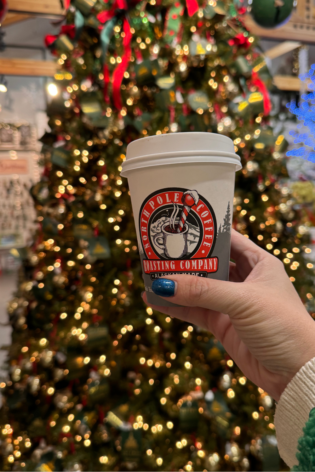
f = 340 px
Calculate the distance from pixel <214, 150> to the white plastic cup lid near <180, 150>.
Just about 2.6 cm.
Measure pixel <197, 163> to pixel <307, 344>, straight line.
Looks like 14.8 cm.
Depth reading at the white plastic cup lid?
About 24.8 cm from the camera.
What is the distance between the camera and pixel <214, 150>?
It's 25.2 cm away.
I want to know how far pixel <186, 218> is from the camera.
The depth is 25.2 cm.
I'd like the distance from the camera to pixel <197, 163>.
Maybe 24.7 cm.
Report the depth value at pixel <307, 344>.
23.6 cm or so.
